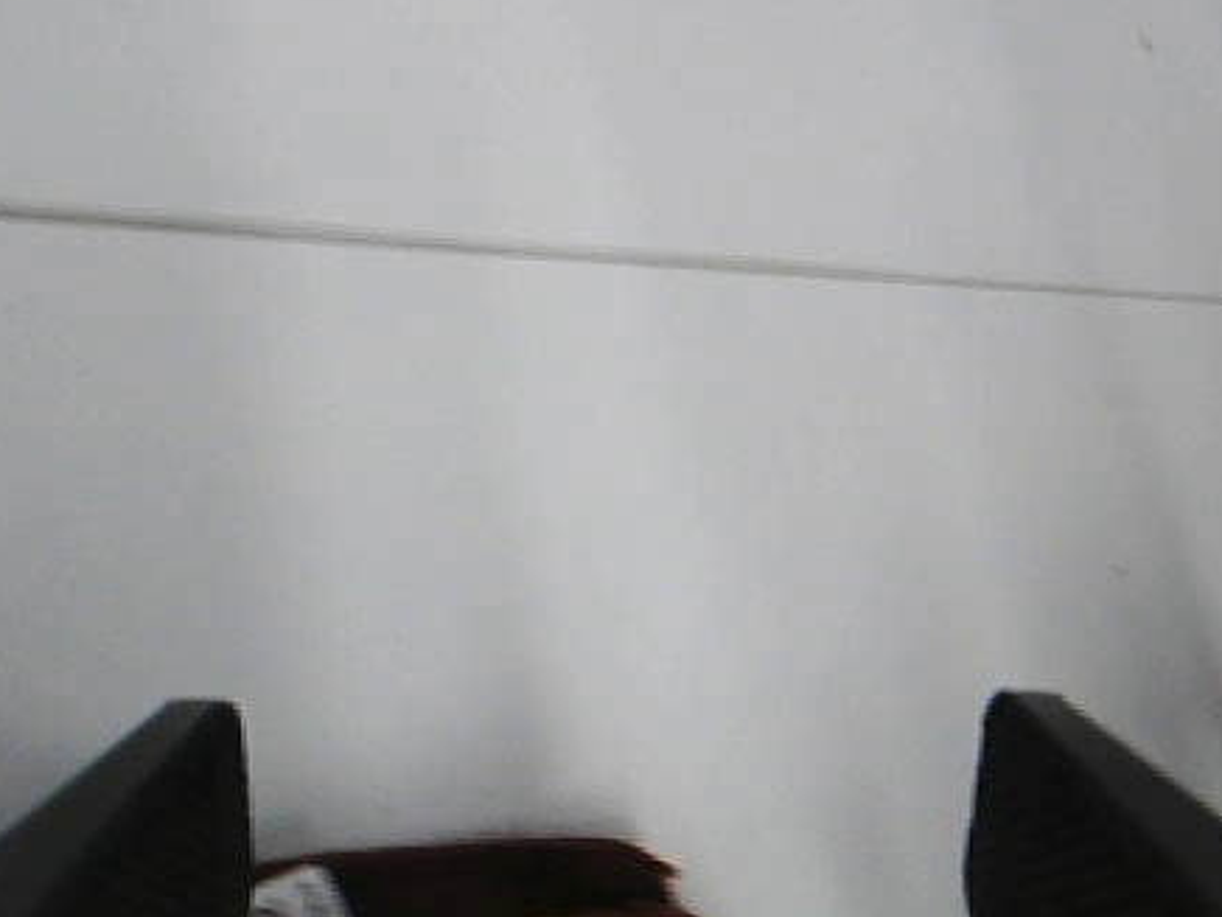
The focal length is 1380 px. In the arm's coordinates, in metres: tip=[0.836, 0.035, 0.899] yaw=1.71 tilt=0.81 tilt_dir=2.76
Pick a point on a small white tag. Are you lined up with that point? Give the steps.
Small white tag: at (298, 915)
Spot straight below the gripper: (159, 841)
Error right in the image ≈ 0.024 m
Error up in the image ≈ -0.012 m
Image right, in the arm's axes = (cos(yaw), sin(yaw)) = (cos(1.71), sin(1.71)) = (-0.139, 0.990)
Image up, in the arm's axes = (-sin(yaw), cos(yaw)) = (-0.990, -0.139)
Move = error right · image right + error up · image up = 0.024 · (-0.139, 0.990) + (-0.012) · (-0.990, -0.139) = (0.009, 0.025) m
Target = tip + move = (0.836, 0.035) + (0.009, 0.025) = (0.845, 0.060) m
Length of the move = √(0.009² + 0.025²) = 0.027 m
Lined up (within 0.02 m)? 0.027 ≥ 0.02, so no
